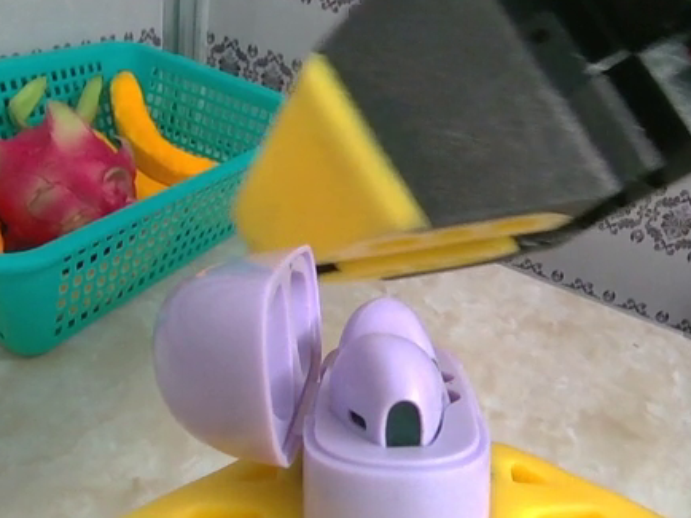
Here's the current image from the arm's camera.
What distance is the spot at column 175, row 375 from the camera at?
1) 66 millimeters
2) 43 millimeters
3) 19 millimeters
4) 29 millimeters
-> 1)
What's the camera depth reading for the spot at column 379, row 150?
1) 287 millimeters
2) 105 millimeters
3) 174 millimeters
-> 2)
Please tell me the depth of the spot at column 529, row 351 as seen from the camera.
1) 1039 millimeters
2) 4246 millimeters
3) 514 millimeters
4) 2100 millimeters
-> 3)
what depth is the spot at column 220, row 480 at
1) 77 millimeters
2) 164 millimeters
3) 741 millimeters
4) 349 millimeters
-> 1)
